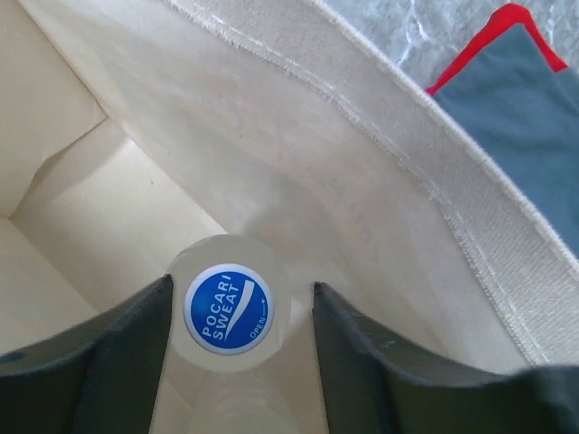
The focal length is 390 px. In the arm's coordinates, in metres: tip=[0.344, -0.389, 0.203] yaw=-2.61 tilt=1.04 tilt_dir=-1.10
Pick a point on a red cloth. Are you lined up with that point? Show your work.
Red cloth: pixel (511, 14)
Where the gripper would land, going straight down: (242, 289)
Offset right in the image ≈ 0.226 m
Offset up in the image ≈ 0.232 m
Image right, in the arm's axes = (cos(yaw), sin(yaw)) = (cos(-2.61), sin(-2.61)) = (-0.862, -0.507)
Image up, in the arm's axes = (-sin(yaw), cos(yaw)) = (0.507, -0.862)
Move = offset right × image right + offset up × image up = 0.226 × (-0.862, -0.507) + 0.232 × (0.507, -0.862) = (-0.077, -0.315) m
Target = tip + move = (0.344, -0.389) + (-0.077, -0.315) = (0.267, -0.704) m
Distance to move = √((-0.077)² + (-0.315)²) = 0.324 m
Lined up (within 0.02 m)? 0.324 ≥ 0.02, so no
